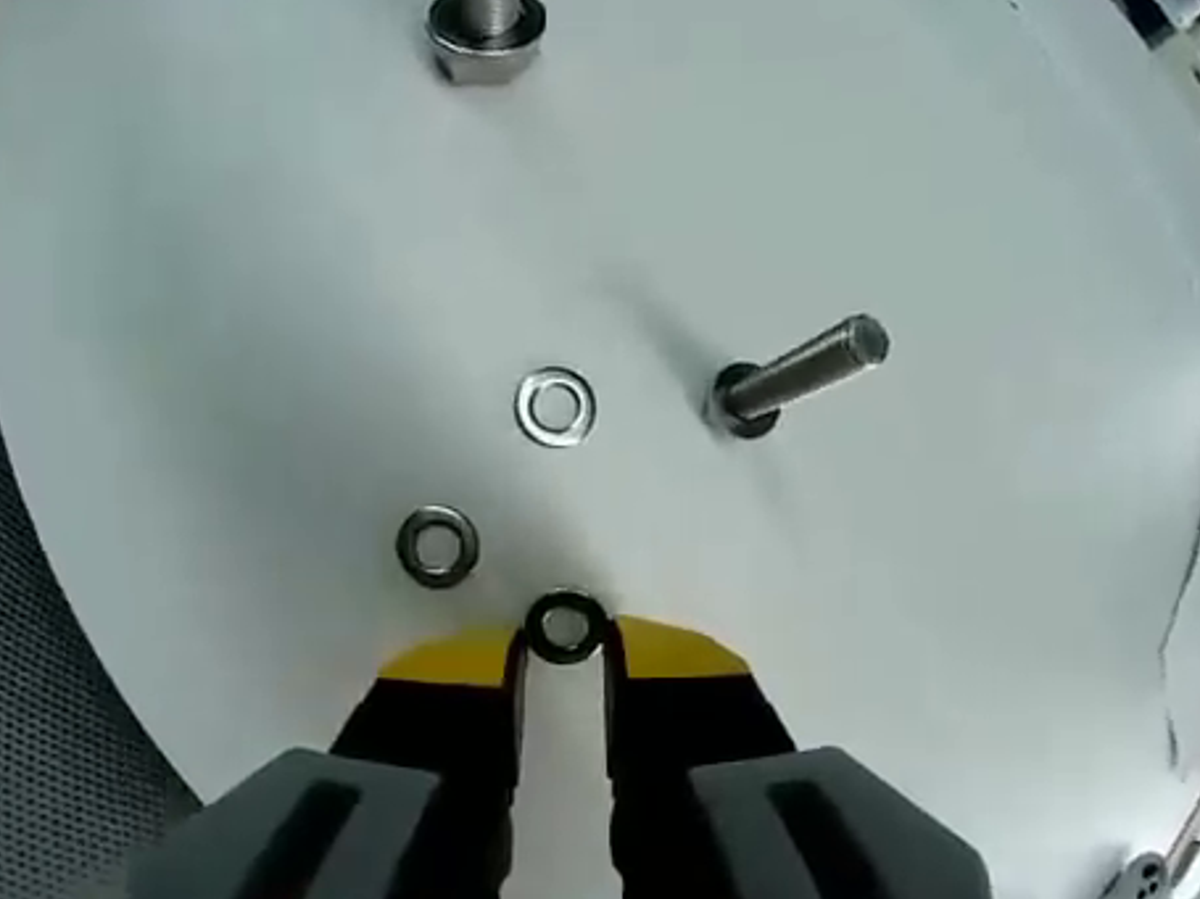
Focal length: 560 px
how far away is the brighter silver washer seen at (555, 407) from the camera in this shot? 0.134 metres, roughly.
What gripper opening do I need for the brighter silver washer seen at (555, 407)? 0.019 metres
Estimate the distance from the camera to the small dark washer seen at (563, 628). It's 0.122 metres away.
